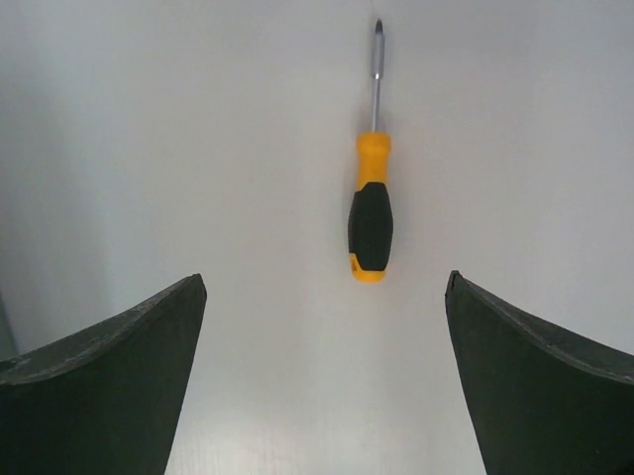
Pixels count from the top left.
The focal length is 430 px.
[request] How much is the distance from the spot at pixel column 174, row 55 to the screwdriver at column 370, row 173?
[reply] About 173 mm, straight-line.
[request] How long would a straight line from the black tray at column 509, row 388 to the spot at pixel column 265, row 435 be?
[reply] I don't see a black tray.
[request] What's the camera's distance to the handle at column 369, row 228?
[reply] Estimated at 297 mm.
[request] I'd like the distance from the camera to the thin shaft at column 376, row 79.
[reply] Roughly 320 mm.
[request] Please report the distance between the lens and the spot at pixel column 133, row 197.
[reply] Roughly 325 mm from the viewpoint.
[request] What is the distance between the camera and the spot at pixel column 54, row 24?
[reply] Looks like 322 mm.
